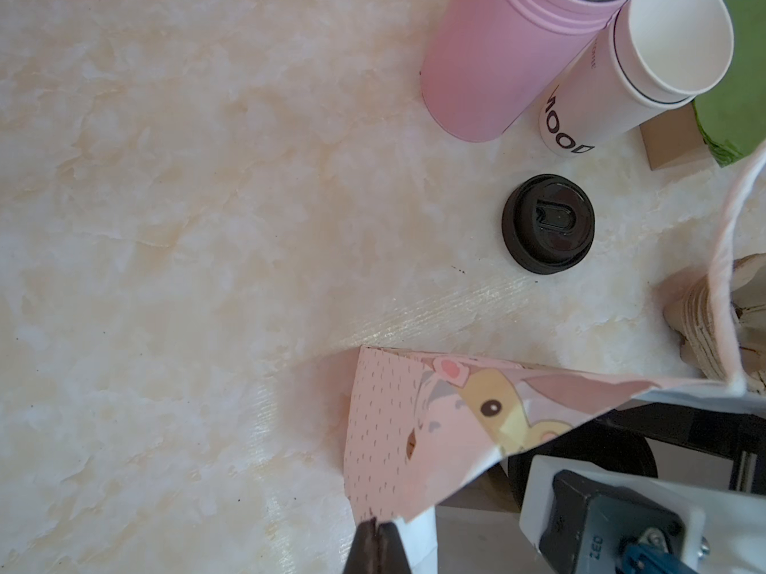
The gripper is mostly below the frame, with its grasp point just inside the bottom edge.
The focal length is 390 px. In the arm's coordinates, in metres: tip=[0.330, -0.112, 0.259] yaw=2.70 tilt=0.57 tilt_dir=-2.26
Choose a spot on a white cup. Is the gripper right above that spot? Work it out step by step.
White cup: at (657, 59)
Going straight down, the gripper lands at: (328, 407)
Offset right in the picture ≈ 0.225 m
Offset up in the picture ≈ 0.237 m
Picture right, in the arm's axes = (cos(yaw), sin(yaw)) = (cos(2.70), sin(2.70)) = (-0.904, 0.427)
Picture up, in the arm's axes = (-sin(yaw), cos(yaw)) = (-0.427, -0.904)
Move = offset right * picture right + offset up * picture up = 0.225 * (-0.904, 0.427) + 0.237 * (-0.427, -0.904) = (-0.305, -0.118) m
Target = tip + move = (0.330, -0.112) + (-0.305, -0.118) = (0.025, -0.230) m
Length of the move = sqrt((-0.305)^2 + (-0.118)^2) = 0.327 m
Lined up (within 0.02 m)? 0.327 >= 0.02, so no
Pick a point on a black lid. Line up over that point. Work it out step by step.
Black lid: at (546, 211)
Going straight down, the gripper lands at: (328, 407)
Offset right in the picture ≈ 0.201 m
Offset up in the picture ≈ 0.168 m
Picture right, in the arm's axes = (cos(yaw), sin(yaw)) = (cos(2.70), sin(2.70)) = (-0.904, 0.427)
Picture up, in the arm's axes = (-sin(yaw), cos(yaw)) = (-0.427, -0.904)
Move = offset right * picture right + offset up * picture up = 0.201 * (-0.904, 0.427) + 0.168 * (-0.427, -0.904) = (-0.253, -0.066) m
Target = tip + move = (0.330, -0.112) + (-0.253, -0.066) = (0.077, -0.178) m
Length of the move = sqrt((-0.253)^2 + (-0.066)^2) = 0.261 m
Lined up before the move (within 0.02 m)? 0.261 >= 0.02, so no
